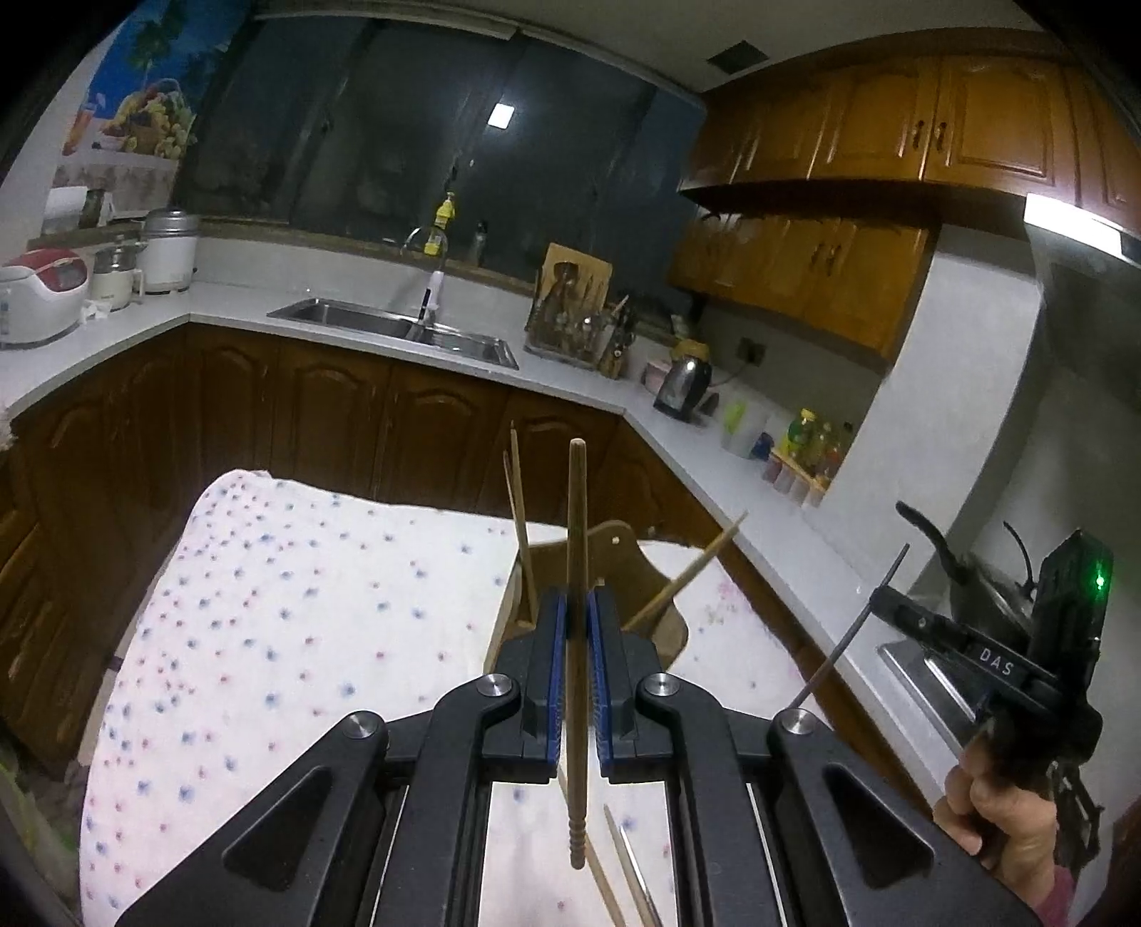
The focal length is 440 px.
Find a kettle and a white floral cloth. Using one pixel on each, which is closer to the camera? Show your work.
Kettle: pixel (684, 384), depth ≈ 144.4 cm
White floral cloth: pixel (298, 628), depth ≈ 34.8 cm
Depths: 34.8 < 144.4
Answer: white floral cloth
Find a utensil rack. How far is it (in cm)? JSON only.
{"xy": [572, 321], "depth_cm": 157.9}
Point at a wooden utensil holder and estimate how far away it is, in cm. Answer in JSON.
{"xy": [613, 545], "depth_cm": 37.3}
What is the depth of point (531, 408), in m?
1.315
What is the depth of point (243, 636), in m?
0.308
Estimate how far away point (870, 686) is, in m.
0.484
